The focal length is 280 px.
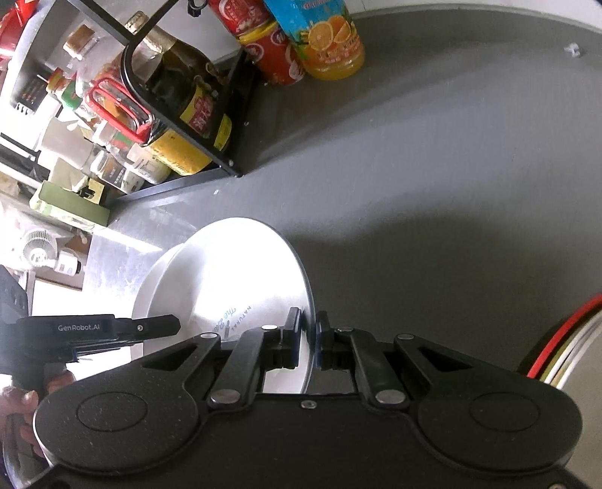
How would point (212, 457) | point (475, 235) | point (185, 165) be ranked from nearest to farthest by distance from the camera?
point (212, 457)
point (475, 235)
point (185, 165)

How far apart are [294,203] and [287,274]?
0.438 feet

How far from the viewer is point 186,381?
6.0 cm

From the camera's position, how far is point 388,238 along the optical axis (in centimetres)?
23.4

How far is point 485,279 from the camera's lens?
0.192 m

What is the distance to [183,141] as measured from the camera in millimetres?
268

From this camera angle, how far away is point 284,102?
0.331 meters

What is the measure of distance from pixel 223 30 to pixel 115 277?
42.2 cm

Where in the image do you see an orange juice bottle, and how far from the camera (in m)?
[331, 41], 0.246 m

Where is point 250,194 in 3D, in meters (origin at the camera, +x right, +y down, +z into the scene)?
(-0.066, -0.062, 0.308)

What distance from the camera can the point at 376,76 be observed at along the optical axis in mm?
287

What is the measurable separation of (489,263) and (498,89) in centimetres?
20.2

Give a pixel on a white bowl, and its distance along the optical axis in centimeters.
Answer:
[233,278], 19.3 centimeters

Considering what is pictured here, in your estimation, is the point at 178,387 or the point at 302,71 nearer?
the point at 178,387

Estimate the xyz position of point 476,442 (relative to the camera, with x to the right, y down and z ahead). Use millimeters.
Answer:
(32, 37, 38)

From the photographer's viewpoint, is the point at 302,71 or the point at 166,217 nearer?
the point at 302,71

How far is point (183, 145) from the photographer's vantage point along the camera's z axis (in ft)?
0.895

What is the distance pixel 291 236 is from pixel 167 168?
0.792ft

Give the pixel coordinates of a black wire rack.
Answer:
(169, 118)

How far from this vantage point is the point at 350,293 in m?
0.234

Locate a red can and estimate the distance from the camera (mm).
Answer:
(275, 56), 289 mm
